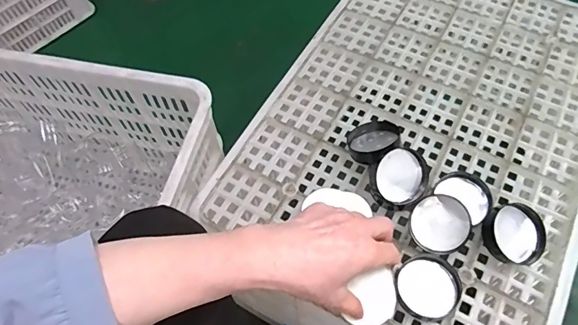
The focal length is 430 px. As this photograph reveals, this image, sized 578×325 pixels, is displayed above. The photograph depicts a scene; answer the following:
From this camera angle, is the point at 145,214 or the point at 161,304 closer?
the point at 161,304

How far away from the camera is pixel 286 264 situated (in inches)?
13.93

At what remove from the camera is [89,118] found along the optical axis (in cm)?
81.6

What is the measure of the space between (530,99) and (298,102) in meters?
0.31

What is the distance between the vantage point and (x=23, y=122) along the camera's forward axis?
858mm

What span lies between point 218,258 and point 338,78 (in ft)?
1.16

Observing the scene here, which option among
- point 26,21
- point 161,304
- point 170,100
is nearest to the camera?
point 161,304

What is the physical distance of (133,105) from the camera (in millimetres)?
741

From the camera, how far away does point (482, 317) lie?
441 mm

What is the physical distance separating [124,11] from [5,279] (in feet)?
5.08

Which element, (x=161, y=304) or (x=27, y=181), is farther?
(x=27, y=181)

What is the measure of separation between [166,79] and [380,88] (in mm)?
329

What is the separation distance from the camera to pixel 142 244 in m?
0.36

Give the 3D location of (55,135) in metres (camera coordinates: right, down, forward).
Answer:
(-0.474, -0.054, 0.870)

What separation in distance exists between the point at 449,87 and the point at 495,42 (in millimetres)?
112

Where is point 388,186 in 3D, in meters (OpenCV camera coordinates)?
(0.115, 0.028, 0.497)

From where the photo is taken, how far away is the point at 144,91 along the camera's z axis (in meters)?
0.70

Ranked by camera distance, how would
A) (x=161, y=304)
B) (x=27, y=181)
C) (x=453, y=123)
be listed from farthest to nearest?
(x=27, y=181) → (x=453, y=123) → (x=161, y=304)

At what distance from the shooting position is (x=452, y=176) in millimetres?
508

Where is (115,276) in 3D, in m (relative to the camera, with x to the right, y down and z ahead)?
(-0.135, 0.089, 0.334)

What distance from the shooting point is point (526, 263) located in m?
0.46

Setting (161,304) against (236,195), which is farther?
(236,195)

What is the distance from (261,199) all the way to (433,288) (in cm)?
21.7
